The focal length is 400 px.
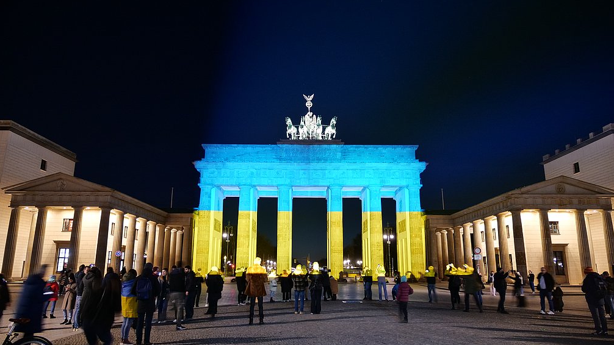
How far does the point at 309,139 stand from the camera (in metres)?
51.0

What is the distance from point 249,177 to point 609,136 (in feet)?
125

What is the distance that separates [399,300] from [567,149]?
43258 mm

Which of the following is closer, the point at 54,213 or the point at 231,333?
the point at 231,333

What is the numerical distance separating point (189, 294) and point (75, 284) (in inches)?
149

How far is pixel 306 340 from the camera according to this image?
10149mm

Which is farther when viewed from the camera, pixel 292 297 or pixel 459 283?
pixel 292 297

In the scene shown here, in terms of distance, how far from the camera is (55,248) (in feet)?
128

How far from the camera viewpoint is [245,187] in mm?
47707

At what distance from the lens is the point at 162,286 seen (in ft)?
45.5

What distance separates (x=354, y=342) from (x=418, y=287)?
27.6 metres

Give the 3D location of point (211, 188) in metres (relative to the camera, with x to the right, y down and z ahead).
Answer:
(-11.57, 1.88, 48.04)

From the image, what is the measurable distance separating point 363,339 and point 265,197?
47014mm

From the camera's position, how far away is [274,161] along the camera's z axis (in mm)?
48306

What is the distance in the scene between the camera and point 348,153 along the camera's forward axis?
48977 millimetres

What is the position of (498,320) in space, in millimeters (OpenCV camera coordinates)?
(6862, 5308, 14237)

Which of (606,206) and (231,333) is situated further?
(606,206)

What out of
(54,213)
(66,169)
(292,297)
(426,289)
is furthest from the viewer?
(66,169)

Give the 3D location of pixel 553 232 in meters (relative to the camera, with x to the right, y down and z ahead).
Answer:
(24.15, 5.90, 38.94)

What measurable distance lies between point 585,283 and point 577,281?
102 feet

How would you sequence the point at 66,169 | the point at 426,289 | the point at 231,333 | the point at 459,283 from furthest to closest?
the point at 66,169 → the point at 426,289 → the point at 459,283 → the point at 231,333

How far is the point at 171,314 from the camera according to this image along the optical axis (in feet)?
55.2

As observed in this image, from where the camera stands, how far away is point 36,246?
33559 millimetres
